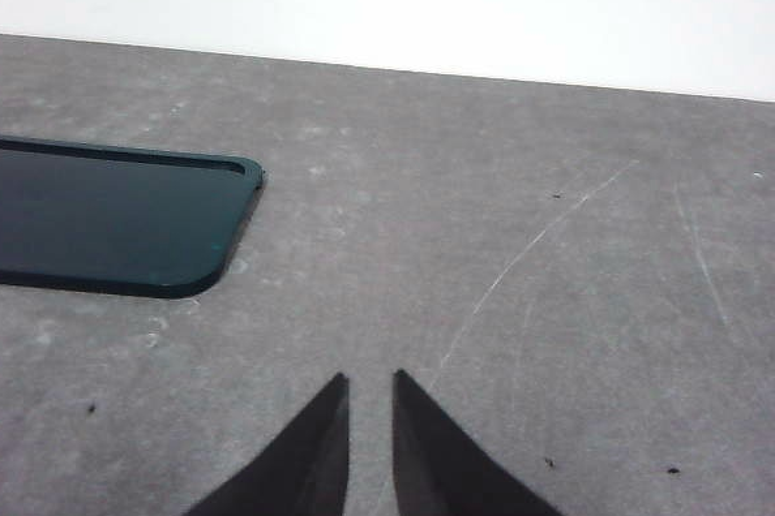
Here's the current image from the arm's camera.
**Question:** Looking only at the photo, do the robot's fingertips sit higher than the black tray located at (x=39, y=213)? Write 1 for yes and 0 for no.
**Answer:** 0.

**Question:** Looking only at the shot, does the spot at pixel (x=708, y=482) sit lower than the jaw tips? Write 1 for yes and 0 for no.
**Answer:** 1.

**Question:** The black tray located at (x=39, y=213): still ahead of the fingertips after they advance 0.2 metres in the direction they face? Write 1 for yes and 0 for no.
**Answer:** 1

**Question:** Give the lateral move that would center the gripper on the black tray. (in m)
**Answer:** Left: 0.206 metres.

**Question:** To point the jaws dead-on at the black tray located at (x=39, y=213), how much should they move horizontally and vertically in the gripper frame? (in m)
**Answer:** Left: 0.206 metres / down: 0.040 metres.

